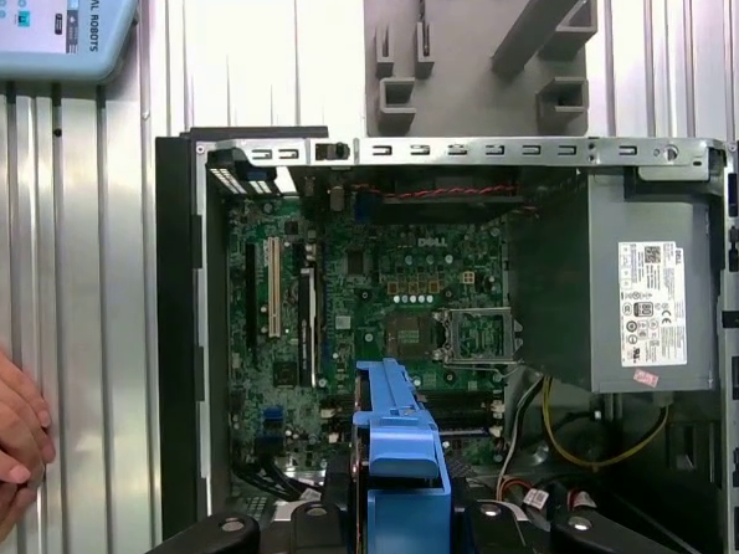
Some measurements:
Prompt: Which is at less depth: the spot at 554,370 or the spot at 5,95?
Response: spot at 554,370

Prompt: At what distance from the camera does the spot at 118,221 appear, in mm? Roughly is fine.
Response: 447

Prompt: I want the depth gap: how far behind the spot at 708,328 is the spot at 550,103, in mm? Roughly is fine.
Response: 143

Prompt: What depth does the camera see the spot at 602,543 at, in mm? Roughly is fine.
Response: 103

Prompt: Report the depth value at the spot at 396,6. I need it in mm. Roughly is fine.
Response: 460

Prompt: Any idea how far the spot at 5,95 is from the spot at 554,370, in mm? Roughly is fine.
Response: 529

